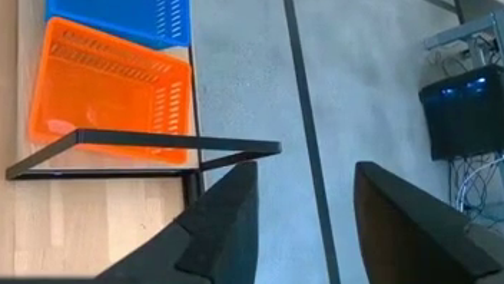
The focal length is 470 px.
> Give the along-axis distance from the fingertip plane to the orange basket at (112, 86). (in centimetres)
Looks like 37.9 centimetres.
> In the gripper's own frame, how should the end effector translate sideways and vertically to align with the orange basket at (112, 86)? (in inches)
Shift 6.4 inches left and 3.7 inches down.
